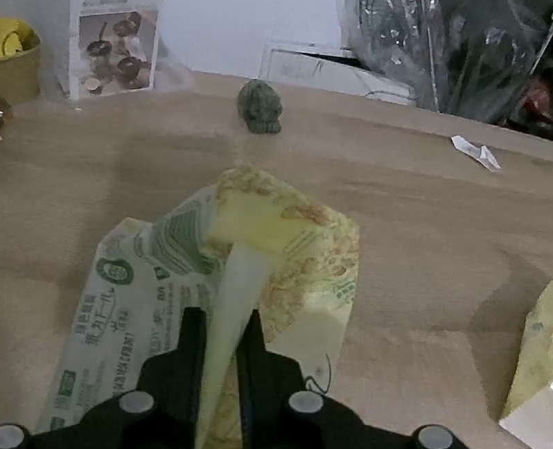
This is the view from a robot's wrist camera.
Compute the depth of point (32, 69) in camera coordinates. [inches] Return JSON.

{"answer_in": 13.5}

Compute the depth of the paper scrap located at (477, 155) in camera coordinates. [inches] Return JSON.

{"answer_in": 17.2}

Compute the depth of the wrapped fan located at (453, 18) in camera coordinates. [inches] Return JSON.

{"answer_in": 22.9}

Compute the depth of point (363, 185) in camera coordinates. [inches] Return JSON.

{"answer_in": 13.7}

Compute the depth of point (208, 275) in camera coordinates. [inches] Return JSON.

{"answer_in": 4.8}

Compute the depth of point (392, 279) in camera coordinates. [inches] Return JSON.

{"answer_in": 10.6}

